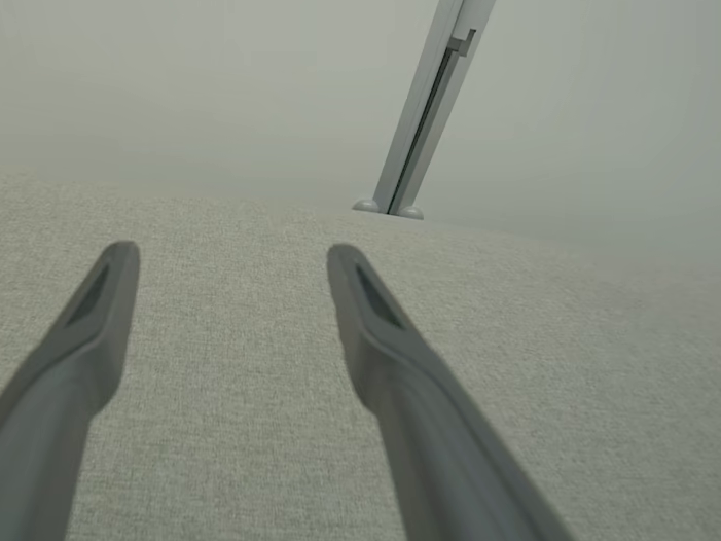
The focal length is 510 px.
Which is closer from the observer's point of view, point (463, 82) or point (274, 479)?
point (274, 479)

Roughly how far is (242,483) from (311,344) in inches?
3.60

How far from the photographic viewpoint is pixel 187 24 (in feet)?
1.95

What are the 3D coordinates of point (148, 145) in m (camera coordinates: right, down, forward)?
(-0.302, -0.179, 0.674)

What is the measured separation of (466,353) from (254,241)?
6.23 inches

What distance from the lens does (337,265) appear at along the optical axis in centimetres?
10.0

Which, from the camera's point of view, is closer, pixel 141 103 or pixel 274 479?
pixel 274 479

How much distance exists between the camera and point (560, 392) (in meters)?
0.31

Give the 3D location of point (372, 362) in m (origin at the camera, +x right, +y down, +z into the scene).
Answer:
(0.002, 0.015, 0.086)

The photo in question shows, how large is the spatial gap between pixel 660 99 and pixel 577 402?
635mm

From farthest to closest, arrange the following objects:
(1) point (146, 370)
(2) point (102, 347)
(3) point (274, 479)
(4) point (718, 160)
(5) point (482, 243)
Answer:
(4) point (718, 160) → (5) point (482, 243) → (1) point (146, 370) → (3) point (274, 479) → (2) point (102, 347)

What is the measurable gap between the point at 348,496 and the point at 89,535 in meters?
0.10

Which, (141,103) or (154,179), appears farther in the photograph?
(154,179)

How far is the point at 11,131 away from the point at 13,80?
0.249ft

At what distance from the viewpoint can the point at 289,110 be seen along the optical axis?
0.69 meters

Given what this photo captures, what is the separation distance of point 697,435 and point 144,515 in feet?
0.96

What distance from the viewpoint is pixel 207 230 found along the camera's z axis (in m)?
0.36

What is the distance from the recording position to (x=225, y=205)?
0.41m

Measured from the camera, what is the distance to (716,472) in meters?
0.30

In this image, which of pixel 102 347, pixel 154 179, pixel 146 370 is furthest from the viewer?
pixel 154 179

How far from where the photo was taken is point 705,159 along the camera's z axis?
2.767ft

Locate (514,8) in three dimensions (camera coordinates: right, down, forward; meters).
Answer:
(0.196, -0.336, 0.668)

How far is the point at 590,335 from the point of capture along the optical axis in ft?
1.22
